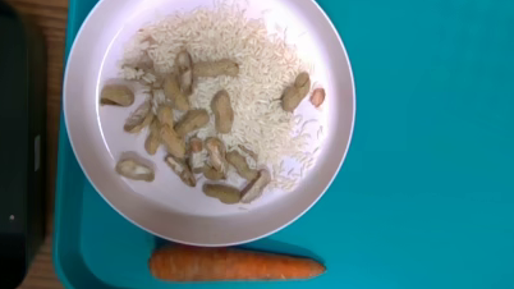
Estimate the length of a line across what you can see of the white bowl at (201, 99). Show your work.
Actual size ≈ 18.5 cm
Endpoints: (64, 99), (354, 99)
Size in pixels = 354 - 64 = 290 px
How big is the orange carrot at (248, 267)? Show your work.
Actual size ≈ 12.7 cm
Endpoints: (150, 261), (322, 272)
Size in pixels = sqrt((322 - 150)^2 + (272 - 261)^2) = 172 px
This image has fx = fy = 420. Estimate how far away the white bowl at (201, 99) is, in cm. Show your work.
Distance from the camera = focal length * actual size / size in pixels = 420 * 18.5 / 290 = 26.8 cm
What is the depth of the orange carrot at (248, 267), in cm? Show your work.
Distance from the camera = focal length * actual size / size in pixels = 420 * 12.7 / 172 = 31.0 cm
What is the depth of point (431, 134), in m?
0.31
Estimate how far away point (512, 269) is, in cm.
34.3
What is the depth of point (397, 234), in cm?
32.6
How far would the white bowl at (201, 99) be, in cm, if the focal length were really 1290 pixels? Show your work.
Distance from the camera = focal length * actual size / size in pixels = 1290 * 18.5 / 290 = 82.3 cm
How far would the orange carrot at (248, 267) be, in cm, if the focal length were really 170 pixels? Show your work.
Distance from the camera = focal length * actual size / size in pixels = 170 * 12.7 / 172 = 12.6 cm
